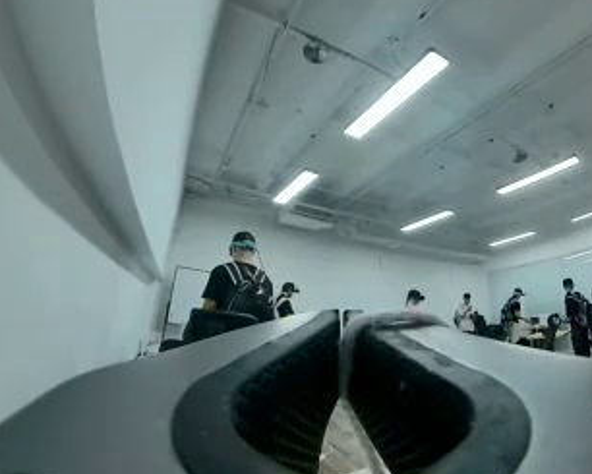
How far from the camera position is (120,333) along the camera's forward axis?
2225 mm

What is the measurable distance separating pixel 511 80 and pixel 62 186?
3315 millimetres

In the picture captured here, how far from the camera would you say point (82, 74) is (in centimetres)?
38.4

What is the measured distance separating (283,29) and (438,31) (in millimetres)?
1228

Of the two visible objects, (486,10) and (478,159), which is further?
(478,159)

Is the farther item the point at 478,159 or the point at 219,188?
the point at 219,188

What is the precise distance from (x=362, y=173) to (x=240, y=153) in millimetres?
1780

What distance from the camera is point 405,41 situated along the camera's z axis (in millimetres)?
1865

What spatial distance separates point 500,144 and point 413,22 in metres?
2.30

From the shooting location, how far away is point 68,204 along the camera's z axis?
0.78 meters

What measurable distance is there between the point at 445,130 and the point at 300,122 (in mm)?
1722

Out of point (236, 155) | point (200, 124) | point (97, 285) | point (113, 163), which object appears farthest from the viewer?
point (236, 155)

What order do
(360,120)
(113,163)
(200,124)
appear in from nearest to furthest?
(113,163), (360,120), (200,124)

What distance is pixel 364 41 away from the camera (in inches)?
75.44

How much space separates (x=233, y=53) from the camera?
2.08 metres

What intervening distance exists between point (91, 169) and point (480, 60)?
282.5 cm

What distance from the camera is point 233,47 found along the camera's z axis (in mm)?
2010

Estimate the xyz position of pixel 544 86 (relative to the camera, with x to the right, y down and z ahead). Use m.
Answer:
(2.490, -1.405, 2.020)

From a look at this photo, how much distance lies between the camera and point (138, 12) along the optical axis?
428 mm

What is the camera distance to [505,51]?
175.7 cm

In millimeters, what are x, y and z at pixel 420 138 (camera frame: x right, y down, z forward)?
(1508, -1161, 3159)

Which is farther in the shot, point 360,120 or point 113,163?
point 360,120

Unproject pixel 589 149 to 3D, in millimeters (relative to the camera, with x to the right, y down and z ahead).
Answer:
(4203, -1031, 2843)
